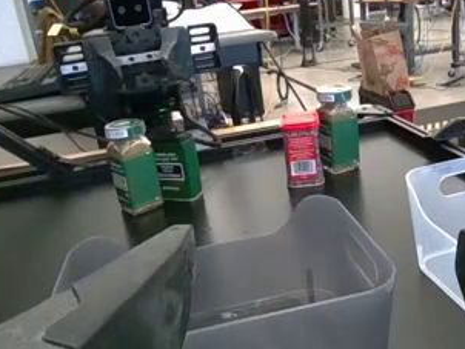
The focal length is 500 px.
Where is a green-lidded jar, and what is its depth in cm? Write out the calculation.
Pixel: (130, 148)
Edge pixels: (125, 118), (141, 212)
Size in the image = √((141 − 125)² + (212 − 118)²) = 95 px
Real size ≈ 11.5 cm
Distance = focal length × real size / size in the image = 500 × 11.5 / 95 = 60.5 cm
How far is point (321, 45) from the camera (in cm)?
459.5
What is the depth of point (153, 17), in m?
0.55
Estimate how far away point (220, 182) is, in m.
0.69
